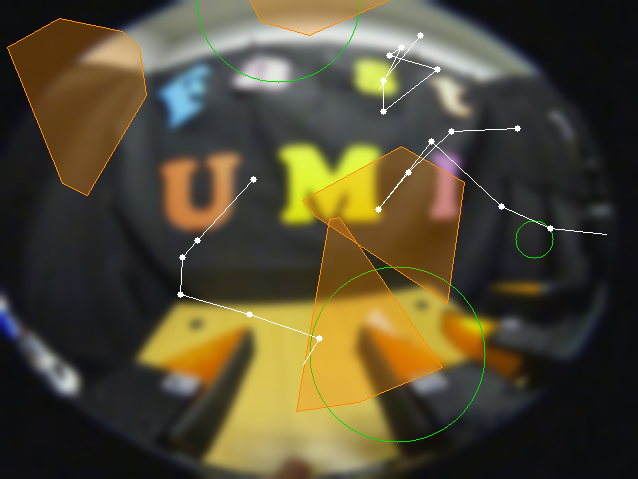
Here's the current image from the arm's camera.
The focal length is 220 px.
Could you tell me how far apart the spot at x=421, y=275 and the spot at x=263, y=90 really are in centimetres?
95.9
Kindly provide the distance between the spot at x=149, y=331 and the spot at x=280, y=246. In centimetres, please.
80.8
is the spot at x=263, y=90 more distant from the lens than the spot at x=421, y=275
No
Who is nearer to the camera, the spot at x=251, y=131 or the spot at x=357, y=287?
spot at x=251, y=131
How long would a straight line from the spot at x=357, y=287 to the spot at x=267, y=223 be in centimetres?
41.3
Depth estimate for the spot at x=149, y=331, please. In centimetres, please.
66.5
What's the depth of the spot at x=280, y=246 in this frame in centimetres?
67.0
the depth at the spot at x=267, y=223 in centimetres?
64.3
